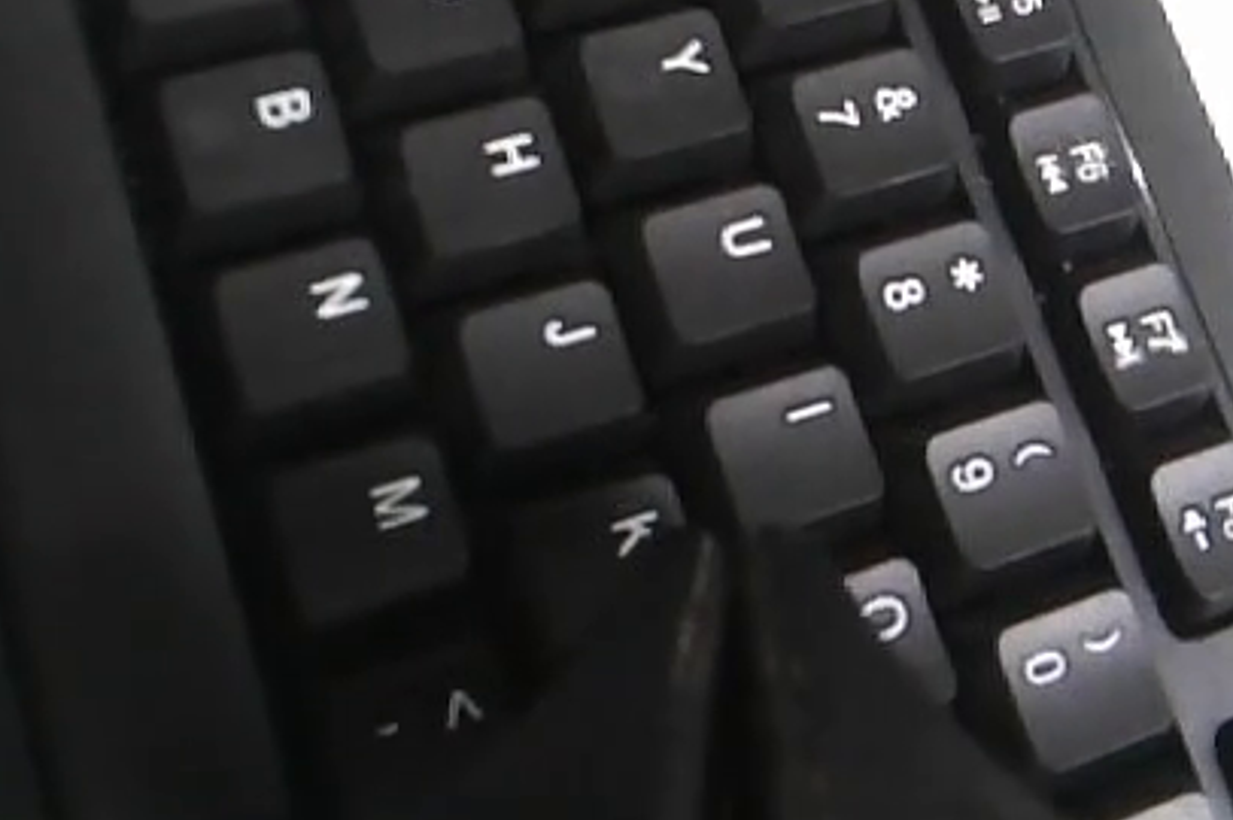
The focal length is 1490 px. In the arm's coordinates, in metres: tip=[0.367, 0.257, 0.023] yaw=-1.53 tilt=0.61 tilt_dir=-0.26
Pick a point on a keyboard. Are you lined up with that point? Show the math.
Keyboard: at (438, 83)
Where the gripper would land if lowered straight down: (699, 707)
Offset right in the image ≈ -0.026 m
Offset up in the image ≈ 0.057 m
Image right, in the arm's axes = (cos(yaw), sin(yaw)) = (cos(-1.53), sin(-1.53)) = (0.041, -0.999)
Image up, in the arm's axes = (-sin(yaw), cos(yaw)) = (0.999, 0.041)
Move = offset right × image right + offset up × image up = -0.026 × (0.041, -0.999) + 0.057 × (0.999, 0.041) = (0.056, 0.028) m
Target = tip + move = (0.367, 0.257) + (0.056, 0.028) = (0.423, 0.285) m
Distance to move = √(0.056² + 0.028²) = 0.063 m
Lined up (within 0.02 m)? 0.063 ≥ 0.02, so no
